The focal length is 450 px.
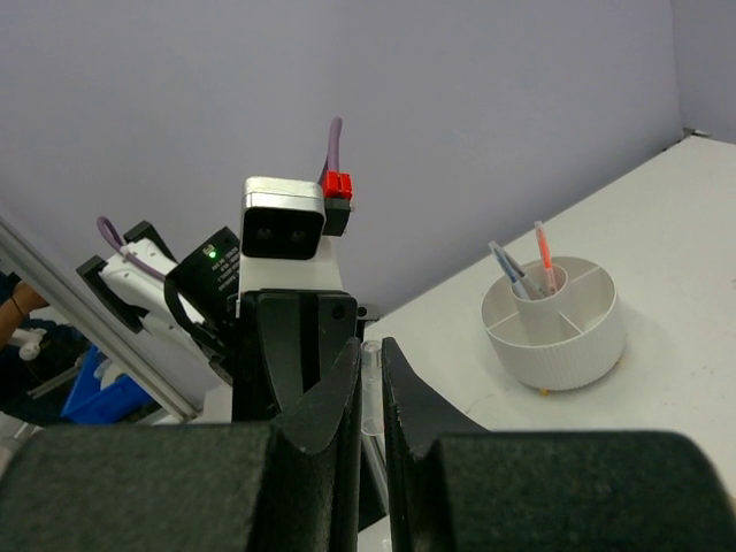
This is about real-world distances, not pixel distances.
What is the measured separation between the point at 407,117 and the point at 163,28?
0.348 meters

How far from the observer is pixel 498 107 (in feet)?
2.373

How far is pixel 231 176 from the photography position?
2.186ft

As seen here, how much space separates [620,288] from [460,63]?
0.399 metres

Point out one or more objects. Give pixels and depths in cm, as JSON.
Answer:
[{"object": "grey-blue pen", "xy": [507, 267], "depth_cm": 50.9}, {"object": "orange pen", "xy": [545, 258], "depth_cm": 50.3}, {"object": "round white holder", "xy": [564, 345], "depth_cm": 45.1}]

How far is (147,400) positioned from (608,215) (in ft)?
3.280

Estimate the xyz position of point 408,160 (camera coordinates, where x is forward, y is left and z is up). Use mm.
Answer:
(725, -51, 196)

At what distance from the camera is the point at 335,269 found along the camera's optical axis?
0.261 meters

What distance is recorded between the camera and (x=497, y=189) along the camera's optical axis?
789 millimetres

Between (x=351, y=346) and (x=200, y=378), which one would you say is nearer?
(x=351, y=346)

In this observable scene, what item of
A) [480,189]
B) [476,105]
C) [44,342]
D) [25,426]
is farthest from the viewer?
[25,426]

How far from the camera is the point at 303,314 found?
234 millimetres

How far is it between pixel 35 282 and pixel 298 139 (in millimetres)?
435

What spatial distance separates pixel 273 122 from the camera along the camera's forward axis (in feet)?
2.124

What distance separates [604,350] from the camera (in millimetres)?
469

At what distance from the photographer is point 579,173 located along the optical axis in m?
0.818

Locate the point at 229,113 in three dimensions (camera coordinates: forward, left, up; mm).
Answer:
(627, 206, 237)

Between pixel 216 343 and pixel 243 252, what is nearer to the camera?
pixel 243 252
